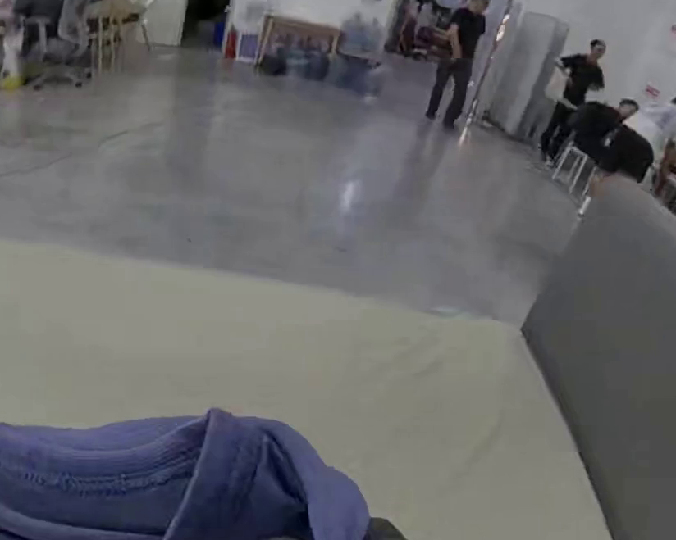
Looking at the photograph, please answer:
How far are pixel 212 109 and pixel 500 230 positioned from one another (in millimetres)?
2605

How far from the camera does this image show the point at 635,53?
616.4 centimetres

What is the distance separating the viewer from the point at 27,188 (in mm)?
2146

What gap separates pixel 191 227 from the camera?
2.193 metres

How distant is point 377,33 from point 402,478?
6.051m

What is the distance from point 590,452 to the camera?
84.2cm

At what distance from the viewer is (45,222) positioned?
1927 millimetres

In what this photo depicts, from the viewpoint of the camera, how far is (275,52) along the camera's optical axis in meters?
5.605

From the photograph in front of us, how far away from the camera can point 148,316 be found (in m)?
0.928

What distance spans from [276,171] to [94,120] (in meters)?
1.507

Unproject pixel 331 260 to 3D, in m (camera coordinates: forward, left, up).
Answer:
(2.249, 0.034, 0.048)

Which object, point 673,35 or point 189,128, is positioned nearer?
point 189,128

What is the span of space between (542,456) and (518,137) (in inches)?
237.76

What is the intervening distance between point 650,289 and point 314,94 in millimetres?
4997

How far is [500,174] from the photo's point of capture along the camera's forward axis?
4.485m

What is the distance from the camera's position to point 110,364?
0.795 metres

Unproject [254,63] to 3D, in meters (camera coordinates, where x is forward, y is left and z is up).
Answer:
(5.924, 1.114, 2.829)

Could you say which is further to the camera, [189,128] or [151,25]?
[151,25]

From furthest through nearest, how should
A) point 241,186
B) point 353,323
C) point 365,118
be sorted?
point 365,118 → point 241,186 → point 353,323

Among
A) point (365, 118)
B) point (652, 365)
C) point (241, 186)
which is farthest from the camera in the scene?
point (365, 118)

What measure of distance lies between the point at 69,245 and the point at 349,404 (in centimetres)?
158.6

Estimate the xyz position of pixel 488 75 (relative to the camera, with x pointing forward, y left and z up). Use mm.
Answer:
(6534, -2270, 3000)

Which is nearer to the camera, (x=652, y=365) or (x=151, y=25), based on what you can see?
(x=652, y=365)
